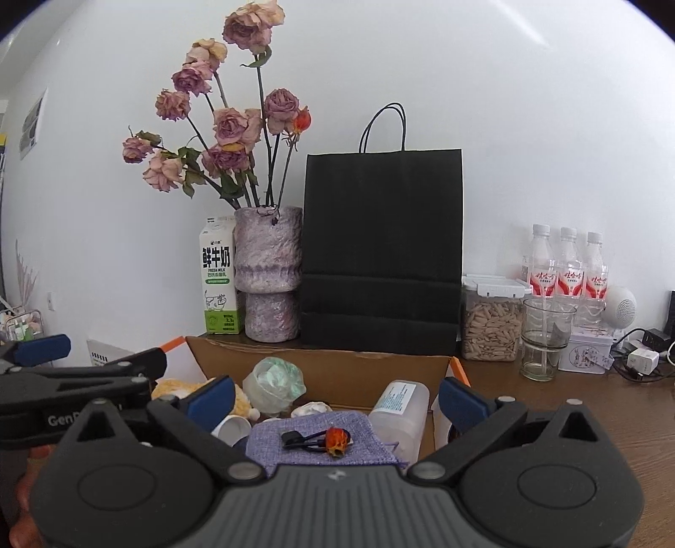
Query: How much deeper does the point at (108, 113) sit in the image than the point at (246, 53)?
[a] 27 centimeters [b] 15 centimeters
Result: [b] 15 centimeters
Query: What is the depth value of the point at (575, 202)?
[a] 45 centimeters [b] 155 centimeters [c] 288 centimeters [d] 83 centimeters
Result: [a] 45 centimeters
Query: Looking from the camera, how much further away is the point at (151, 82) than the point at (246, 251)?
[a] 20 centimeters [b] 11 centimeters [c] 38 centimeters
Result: [b] 11 centimeters
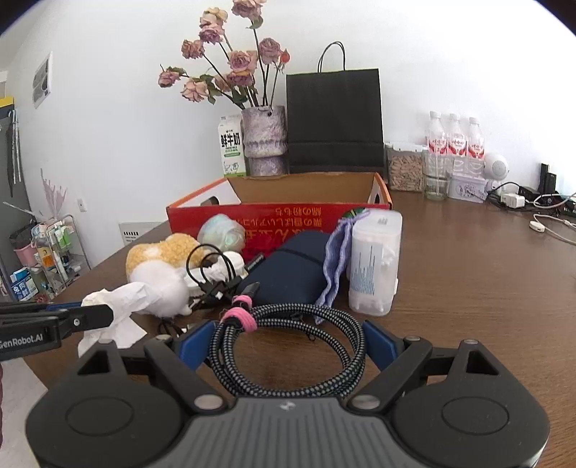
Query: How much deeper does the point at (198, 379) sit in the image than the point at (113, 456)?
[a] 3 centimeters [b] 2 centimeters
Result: [a] 3 centimeters
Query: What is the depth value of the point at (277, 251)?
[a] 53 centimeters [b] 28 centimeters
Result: [b] 28 centimeters
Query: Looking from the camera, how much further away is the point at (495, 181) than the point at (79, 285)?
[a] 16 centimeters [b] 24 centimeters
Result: [b] 24 centimeters
